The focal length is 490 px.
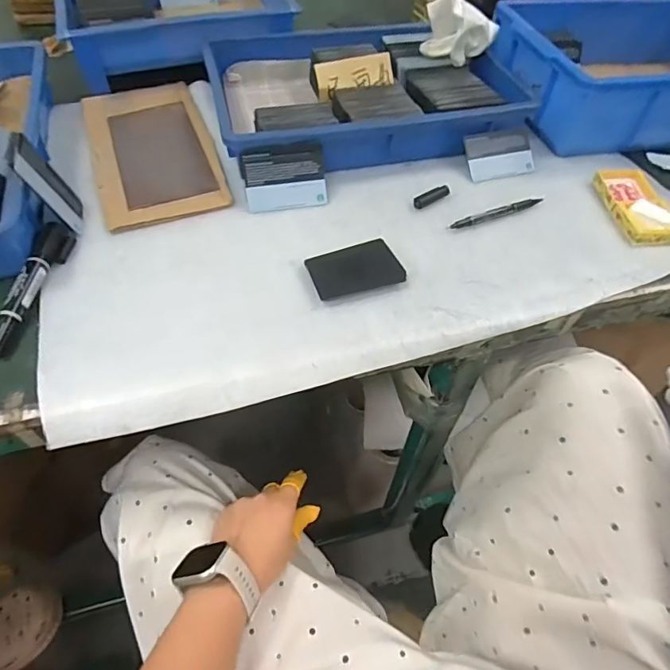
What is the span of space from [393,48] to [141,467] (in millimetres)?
595

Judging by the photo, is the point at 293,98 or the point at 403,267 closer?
the point at 403,267

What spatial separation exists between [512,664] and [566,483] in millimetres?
146

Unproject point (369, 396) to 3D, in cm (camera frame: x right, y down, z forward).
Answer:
(6.0, 10.6, 84.6)

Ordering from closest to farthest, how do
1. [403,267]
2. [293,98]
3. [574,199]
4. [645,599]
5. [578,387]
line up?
[645,599], [578,387], [403,267], [574,199], [293,98]

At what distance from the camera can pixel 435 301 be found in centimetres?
45.9

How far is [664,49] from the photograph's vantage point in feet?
2.433

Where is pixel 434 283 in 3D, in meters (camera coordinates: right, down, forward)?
(0.095, -0.049, 0.472)

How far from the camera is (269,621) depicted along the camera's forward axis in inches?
16.12

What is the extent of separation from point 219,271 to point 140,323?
0.284 feet

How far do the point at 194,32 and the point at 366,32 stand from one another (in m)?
0.225

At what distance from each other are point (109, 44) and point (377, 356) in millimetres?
520

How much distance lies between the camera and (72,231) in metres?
0.480

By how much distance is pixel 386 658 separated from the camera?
1.267 ft

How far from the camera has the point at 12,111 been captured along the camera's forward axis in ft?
1.939

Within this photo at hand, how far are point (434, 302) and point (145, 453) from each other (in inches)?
13.22

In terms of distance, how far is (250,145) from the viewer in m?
0.500

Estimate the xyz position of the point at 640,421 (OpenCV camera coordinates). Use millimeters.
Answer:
(250, 71, 403)

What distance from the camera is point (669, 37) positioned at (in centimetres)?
72.7

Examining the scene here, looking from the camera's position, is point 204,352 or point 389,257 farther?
point 389,257

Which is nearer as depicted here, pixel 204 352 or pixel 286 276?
pixel 204 352

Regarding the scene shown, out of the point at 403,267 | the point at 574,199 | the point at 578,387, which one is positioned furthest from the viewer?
the point at 574,199

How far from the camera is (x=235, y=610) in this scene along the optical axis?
367mm
